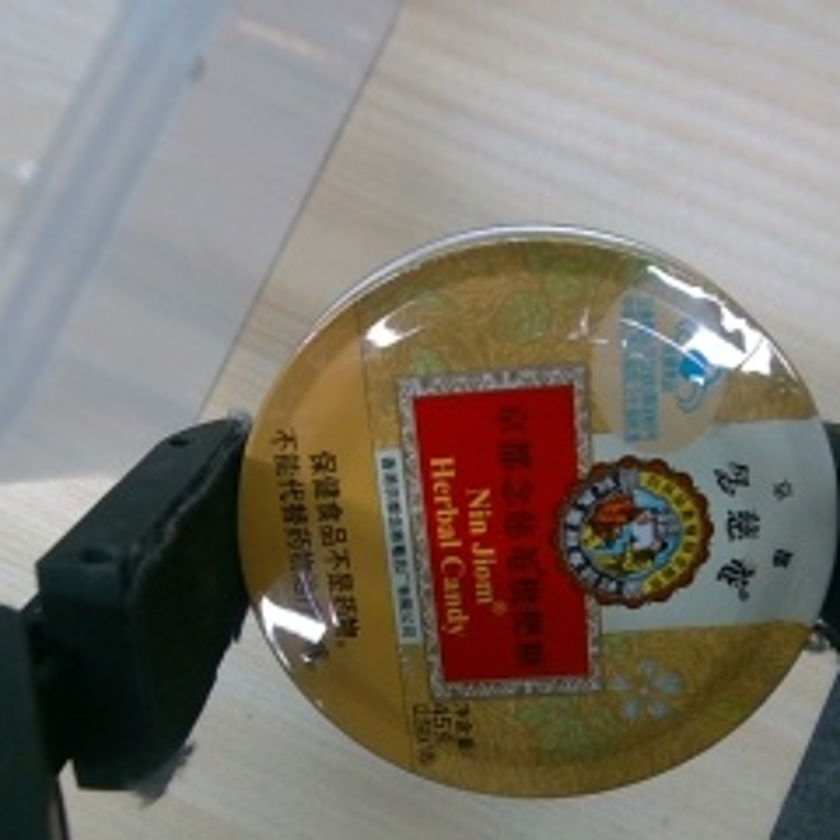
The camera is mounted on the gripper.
Report the depth value at the round gold candy tin near <537, 509>. Report lengths in m. Leave out the unit. -> 0.076
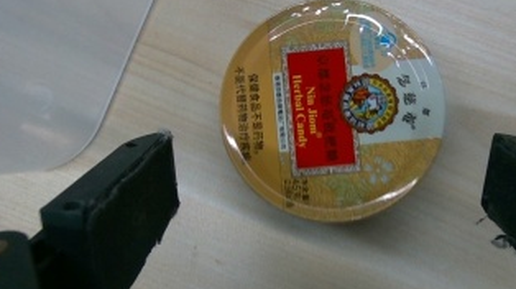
Report the depth value at the round tin near <332, 107>. Report lengths in m. Leave out the unit. -> 0.109
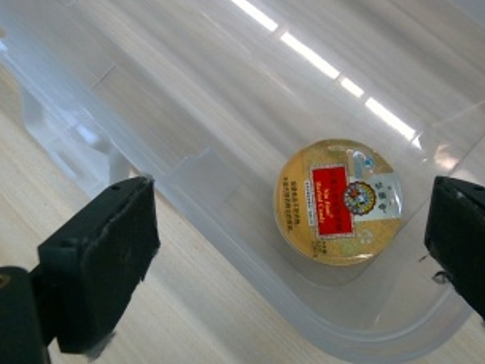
Report the depth value at the small round jar near <341, 201>. Report lengths in m. Leave out the unit. -> 0.183
